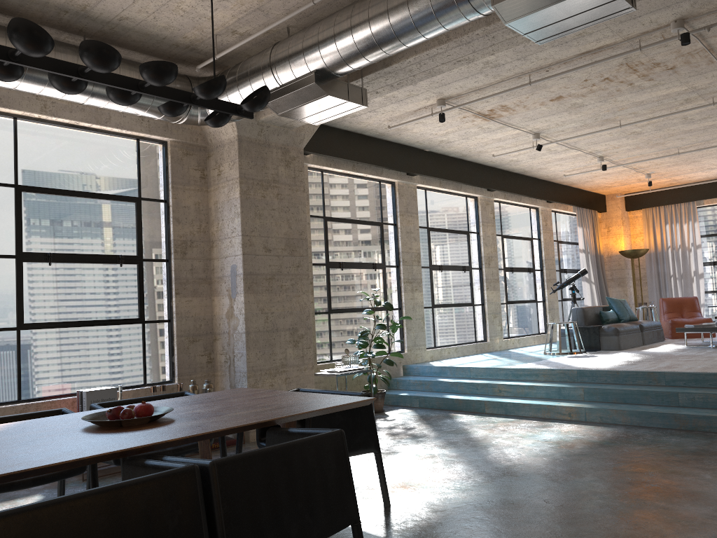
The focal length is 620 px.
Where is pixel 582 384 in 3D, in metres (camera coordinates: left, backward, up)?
(-2.54, -7.02, -1.30)

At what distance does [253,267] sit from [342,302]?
2067 millimetres

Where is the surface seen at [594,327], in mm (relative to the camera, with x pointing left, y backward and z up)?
(-3665, -9630, -907)

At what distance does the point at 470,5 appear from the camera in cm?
405

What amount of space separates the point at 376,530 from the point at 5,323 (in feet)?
12.2

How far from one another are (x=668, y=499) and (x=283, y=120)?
491cm

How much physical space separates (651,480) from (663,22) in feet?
12.8

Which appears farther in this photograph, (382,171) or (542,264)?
(542,264)

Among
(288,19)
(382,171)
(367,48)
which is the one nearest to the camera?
(367,48)

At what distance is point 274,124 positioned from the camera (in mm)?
6714

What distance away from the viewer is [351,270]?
845 cm

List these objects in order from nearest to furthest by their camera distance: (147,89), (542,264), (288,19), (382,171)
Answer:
(147,89)
(288,19)
(382,171)
(542,264)

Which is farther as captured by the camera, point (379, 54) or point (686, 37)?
point (686, 37)

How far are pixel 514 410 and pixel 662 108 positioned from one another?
438 centimetres

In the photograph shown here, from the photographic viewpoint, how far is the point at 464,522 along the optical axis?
360cm

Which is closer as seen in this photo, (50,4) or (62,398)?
(50,4)

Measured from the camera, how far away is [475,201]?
10878 millimetres

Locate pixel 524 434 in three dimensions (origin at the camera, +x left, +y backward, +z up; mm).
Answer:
(-1581, -5928, -1581)

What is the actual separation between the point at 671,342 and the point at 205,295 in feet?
26.0

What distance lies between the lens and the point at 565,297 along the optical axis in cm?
1310

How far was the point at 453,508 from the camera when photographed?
387 centimetres

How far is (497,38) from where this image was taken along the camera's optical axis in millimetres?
4858

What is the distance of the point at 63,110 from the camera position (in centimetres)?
569
